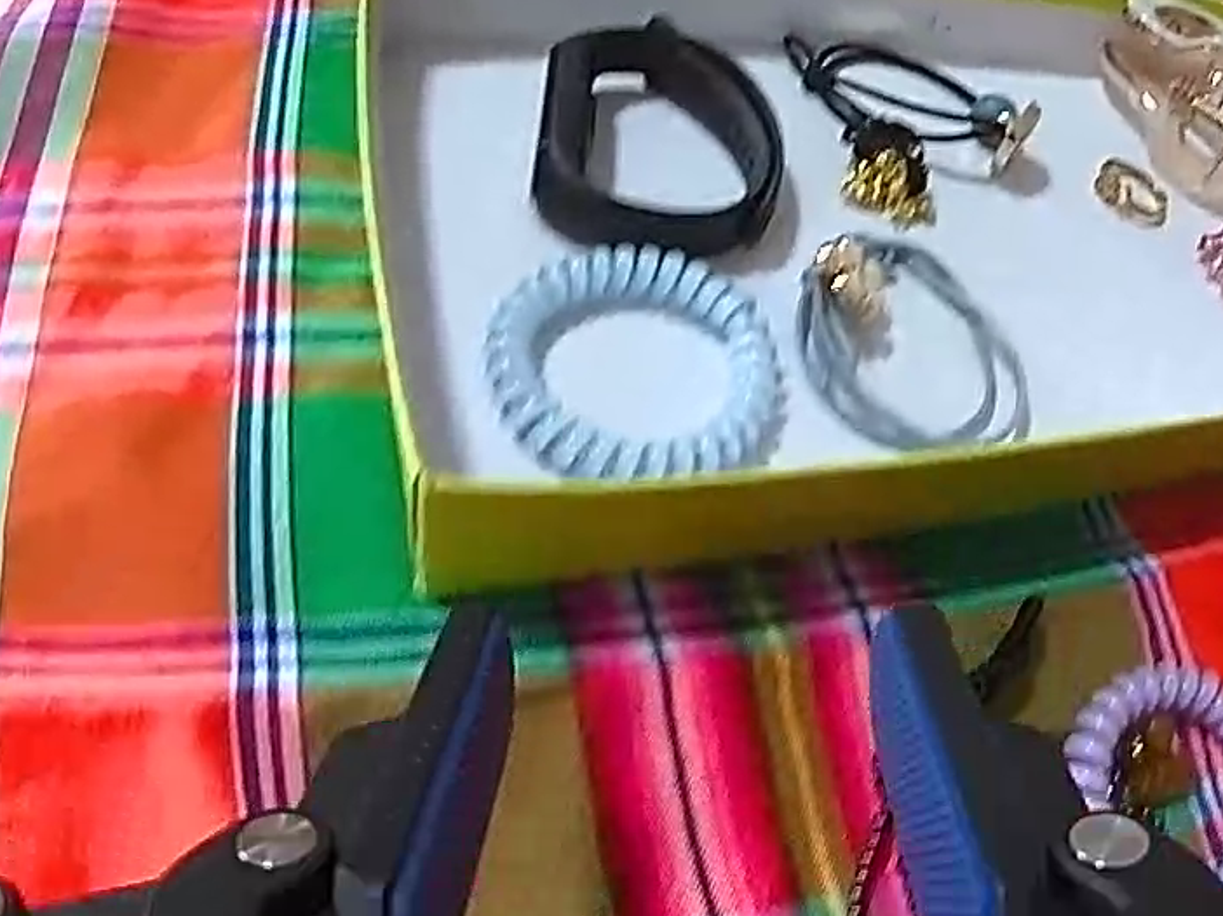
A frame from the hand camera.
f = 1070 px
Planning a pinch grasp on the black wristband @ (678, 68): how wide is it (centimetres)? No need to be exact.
5 cm.
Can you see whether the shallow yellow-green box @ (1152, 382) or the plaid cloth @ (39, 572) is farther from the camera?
The shallow yellow-green box.
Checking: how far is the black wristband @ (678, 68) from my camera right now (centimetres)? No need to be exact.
25 cm.
